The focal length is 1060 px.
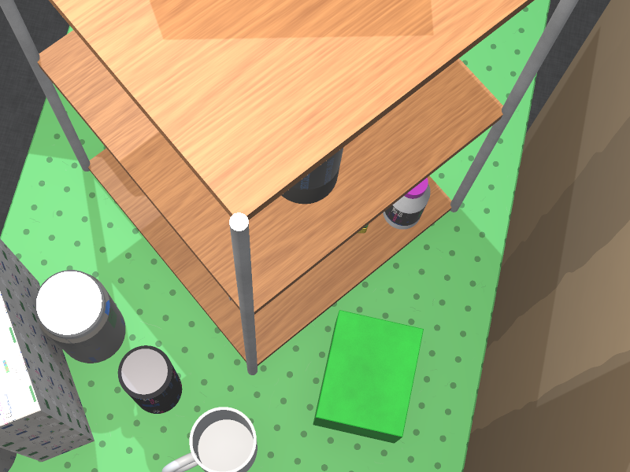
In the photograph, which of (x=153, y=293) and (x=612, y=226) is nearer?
(x=153, y=293)

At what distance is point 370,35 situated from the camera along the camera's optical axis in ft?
2.178

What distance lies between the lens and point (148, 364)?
1037mm

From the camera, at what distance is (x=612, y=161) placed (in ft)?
4.557

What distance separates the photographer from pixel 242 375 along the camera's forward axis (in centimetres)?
117.2

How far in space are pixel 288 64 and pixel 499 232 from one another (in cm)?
62.8

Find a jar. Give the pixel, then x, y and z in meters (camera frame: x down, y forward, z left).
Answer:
(79, 316), at (0.079, 1.032, 0.229)

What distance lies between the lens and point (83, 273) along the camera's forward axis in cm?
104.5

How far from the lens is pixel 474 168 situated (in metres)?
1.094

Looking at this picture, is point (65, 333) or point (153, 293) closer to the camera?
point (65, 333)

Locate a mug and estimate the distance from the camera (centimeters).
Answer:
(219,443), 114.7 centimeters

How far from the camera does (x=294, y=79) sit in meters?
0.653

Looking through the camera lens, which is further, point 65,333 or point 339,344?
point 339,344

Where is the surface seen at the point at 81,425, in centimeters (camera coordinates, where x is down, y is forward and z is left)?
(19.5, 108.8, 24.0)

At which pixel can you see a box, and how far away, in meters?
(368, 377), 1.101 meters

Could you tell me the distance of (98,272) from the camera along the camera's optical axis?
1.197 m

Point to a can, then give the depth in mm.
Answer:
(150, 379), 1033 mm

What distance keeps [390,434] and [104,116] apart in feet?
1.427

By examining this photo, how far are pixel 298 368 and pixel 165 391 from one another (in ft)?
0.606

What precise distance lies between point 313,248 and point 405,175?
0.106 m

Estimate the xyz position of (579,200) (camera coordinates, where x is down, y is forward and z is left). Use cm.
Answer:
(-5.1, 152.7, -38.2)
